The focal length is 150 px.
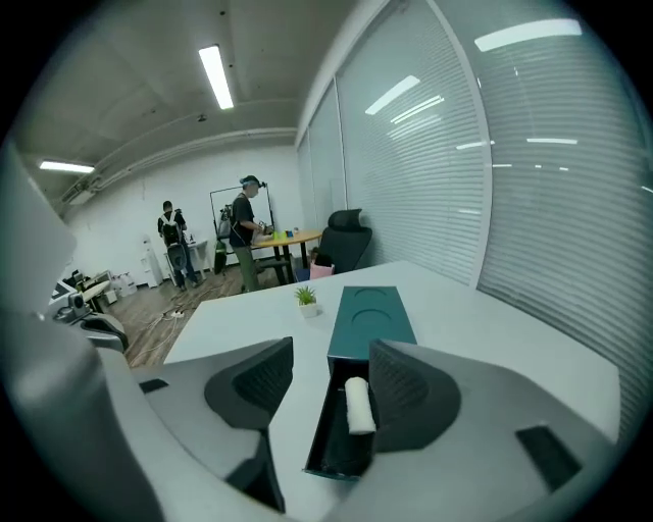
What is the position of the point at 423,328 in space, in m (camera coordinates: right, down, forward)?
(0.241, 0.163, 0.339)

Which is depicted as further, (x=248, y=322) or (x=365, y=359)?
(x=248, y=322)

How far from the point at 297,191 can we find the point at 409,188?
127.28 inches

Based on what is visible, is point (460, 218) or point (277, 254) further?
point (277, 254)

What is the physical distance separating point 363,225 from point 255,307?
0.986 meters

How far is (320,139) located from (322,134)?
0.102 meters

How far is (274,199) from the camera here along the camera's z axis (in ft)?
10.957

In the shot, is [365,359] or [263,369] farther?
[365,359]

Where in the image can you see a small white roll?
[358, 404]

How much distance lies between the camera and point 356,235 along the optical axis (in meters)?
1.092

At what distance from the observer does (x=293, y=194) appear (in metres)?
3.400

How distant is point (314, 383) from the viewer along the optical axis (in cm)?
24.0

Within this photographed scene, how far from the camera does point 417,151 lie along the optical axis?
576 millimetres

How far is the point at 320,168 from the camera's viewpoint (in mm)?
1833

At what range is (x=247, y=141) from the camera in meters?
2.786

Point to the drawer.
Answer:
(337, 438)

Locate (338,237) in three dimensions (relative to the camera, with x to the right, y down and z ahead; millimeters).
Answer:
(77, -224, 1236)

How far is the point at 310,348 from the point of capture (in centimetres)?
32.6

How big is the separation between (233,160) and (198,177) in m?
0.955
